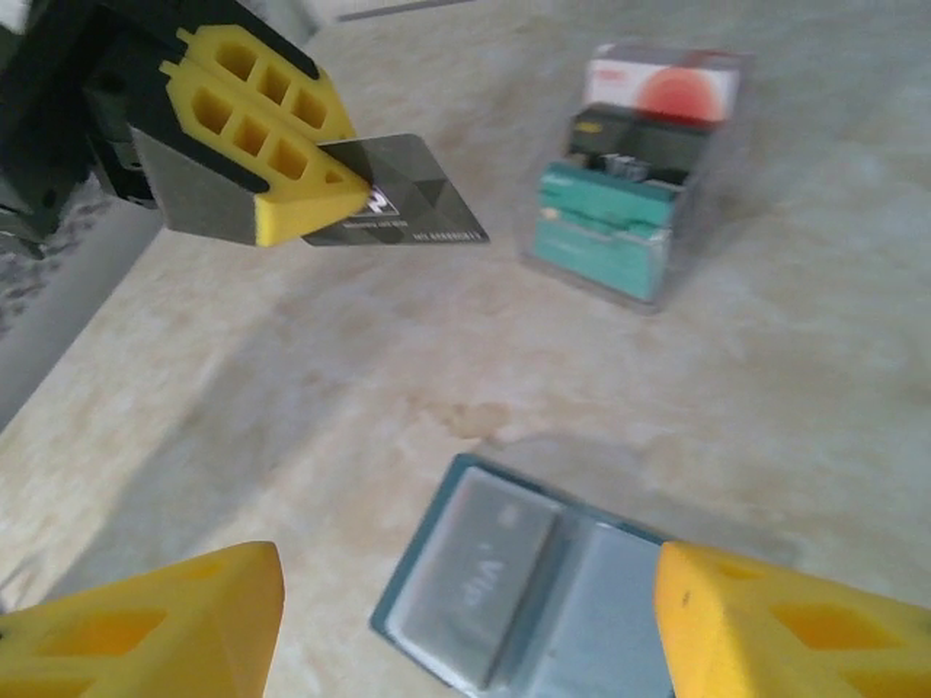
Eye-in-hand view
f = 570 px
the grey VIP card at (415,207) offset from fingertips along pointing direction (metres)	0.123
lateral correction for the grey VIP card at (415,207) (metres; positive means left)	0.017
in-hand camera vertical offset from the gripper's centerline to the grey VIP card at (415,207) (metres; count down as positive)	-0.034
